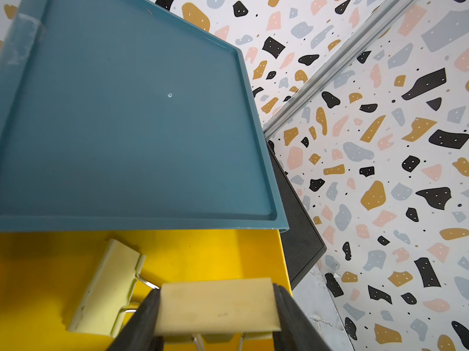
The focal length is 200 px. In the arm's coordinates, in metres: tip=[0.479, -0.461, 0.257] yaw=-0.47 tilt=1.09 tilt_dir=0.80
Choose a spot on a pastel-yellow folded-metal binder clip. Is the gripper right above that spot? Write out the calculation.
Pastel-yellow folded-metal binder clip: at (213, 301)
Going straight down, the gripper lands at: (217, 297)
Error right in the image ~ -0.010 m
Error up in the image ~ -0.002 m
Image right, in the arm's axes = (cos(yaw), sin(yaw)) = (cos(-0.47), sin(-0.47)) = (0.892, -0.453)
Image up, in the arm's axes = (-sin(yaw), cos(yaw)) = (0.453, 0.892)
Move = error right * image right + error up * image up = -0.010 * (0.892, -0.453) + (-0.002) * (0.453, 0.892) = (-0.010, 0.003) m
New position = tip + move = (0.479, -0.461) + (-0.010, 0.003) = (0.469, -0.458) m
Length of the move = sqrt((-0.010)**2 + 0.003**2) = 0.010 m
Lined up (within 0.02 m)? 0.010 < 0.02, so yes
